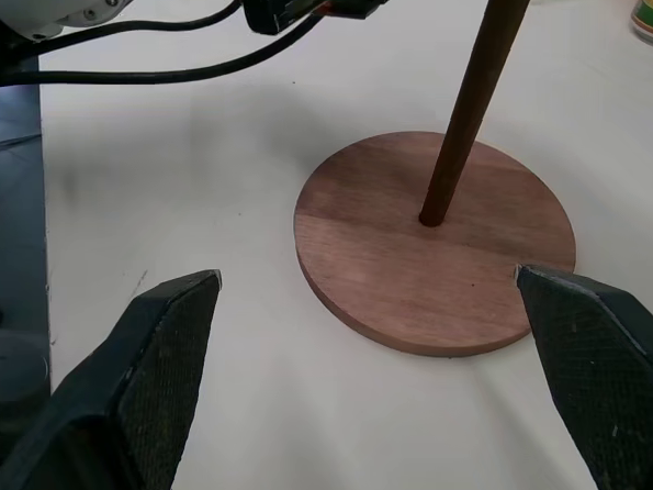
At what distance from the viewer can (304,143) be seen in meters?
0.278

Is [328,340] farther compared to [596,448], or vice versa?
[328,340]

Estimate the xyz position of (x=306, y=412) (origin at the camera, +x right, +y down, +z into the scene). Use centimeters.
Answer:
(-0.8, 6.8, 17.6)

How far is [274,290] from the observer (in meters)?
0.212

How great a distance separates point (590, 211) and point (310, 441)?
7.76 inches

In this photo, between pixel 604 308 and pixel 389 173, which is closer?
pixel 604 308

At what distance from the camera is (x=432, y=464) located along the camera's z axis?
16.3cm

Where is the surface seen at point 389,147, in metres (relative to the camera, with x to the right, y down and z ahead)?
(0.038, -0.059, 0.261)

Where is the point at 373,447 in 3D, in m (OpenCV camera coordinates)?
(0.018, 0.079, 0.167)

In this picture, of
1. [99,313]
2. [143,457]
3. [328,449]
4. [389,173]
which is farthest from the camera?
[389,173]

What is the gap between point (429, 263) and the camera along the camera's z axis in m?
0.209

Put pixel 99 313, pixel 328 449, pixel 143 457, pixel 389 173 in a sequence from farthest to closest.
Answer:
pixel 389 173
pixel 99 313
pixel 328 449
pixel 143 457

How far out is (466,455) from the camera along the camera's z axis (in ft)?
0.538

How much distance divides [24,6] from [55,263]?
120 mm

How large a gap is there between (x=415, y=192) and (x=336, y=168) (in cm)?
4.8

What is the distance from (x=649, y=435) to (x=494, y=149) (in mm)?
222

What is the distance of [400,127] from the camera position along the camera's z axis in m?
0.288

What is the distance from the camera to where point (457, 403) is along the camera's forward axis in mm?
177

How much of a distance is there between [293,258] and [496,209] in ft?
0.363

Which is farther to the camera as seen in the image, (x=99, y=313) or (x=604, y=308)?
(x=99, y=313)

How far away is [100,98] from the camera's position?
0.312 m

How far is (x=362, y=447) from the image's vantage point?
167mm
